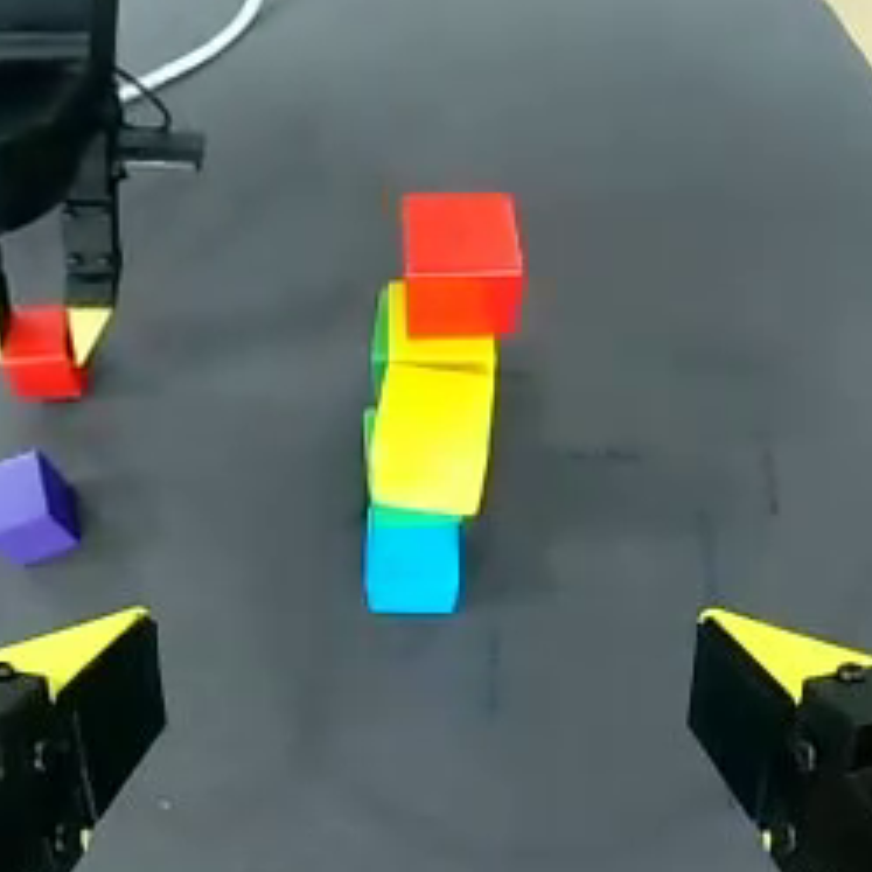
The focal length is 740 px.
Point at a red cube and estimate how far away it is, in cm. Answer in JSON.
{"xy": [467, 264], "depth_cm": 19.0}
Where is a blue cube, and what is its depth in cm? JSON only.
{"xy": [411, 562], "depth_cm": 23.3}
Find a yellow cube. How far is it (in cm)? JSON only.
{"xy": [436, 414], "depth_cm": 19.7}
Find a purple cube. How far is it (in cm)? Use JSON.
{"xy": [29, 520], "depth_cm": 23.2}
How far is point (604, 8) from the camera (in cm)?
50.1
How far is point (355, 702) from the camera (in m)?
0.233
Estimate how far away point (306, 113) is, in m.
0.413
